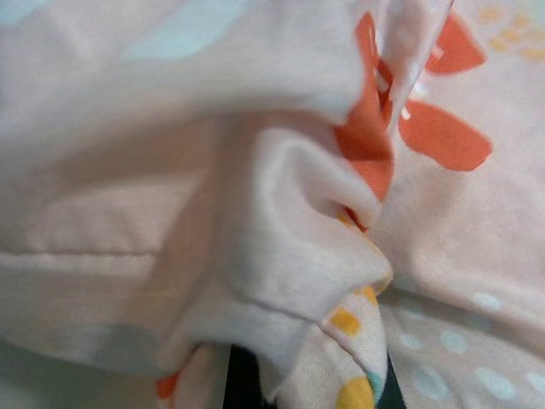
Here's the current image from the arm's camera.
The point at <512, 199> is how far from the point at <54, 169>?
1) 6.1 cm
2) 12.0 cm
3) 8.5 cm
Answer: 2)
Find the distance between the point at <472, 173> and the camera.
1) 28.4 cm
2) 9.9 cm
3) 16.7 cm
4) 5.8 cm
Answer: 2)
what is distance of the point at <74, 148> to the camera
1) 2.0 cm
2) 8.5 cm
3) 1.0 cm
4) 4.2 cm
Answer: 2)
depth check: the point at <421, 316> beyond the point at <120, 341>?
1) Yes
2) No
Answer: 1)
